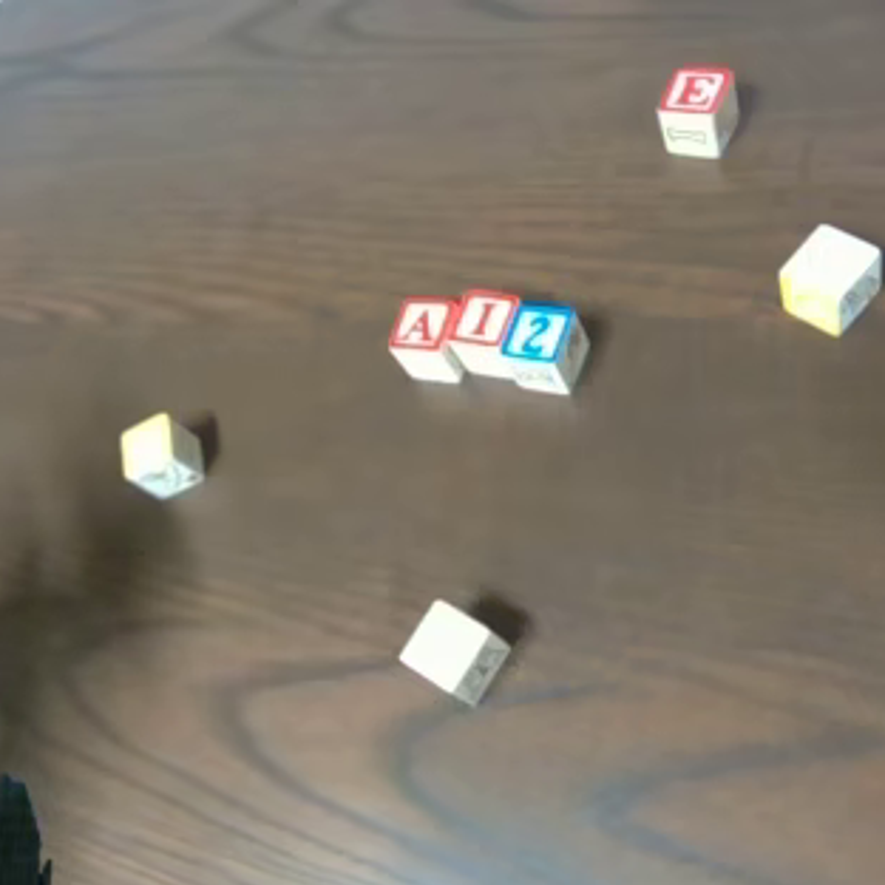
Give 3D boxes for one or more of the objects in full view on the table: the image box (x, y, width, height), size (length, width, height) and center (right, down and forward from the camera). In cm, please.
- white wooden block: [400, 601, 111, 105], [3.2, 3.1, 3.1], [0.8, 9.2, 39.0] cm
- white wooden block: [780, 224, 102, 114], [3.4, 3.3, 2.9], [17.0, -6.8, 40.3] cm
- white wooden block: [505, 304, 85, 90], [3.4, 3.1, 3.0], [5.2, -4.2, 44.3] cm
- white wooden block: [451, 289, 71, 91], [3.6, 2.8, 3.1], [2.5, -5.0, 46.1] cm
- white wooden block: [658, 68, 82, 91], [3.5, 2.7, 3.1], [13.1, -16.3, 47.3] cm
- white wooden block: [389, 298, 76, 85], [3.1, 3.0, 3.1], [-0.4, -4.9, 47.4] cm
- white wooden block: [122, 414, 82, 85], [3.2, 3.2, 3.1], [-14.9, 1.0, 51.0] cm

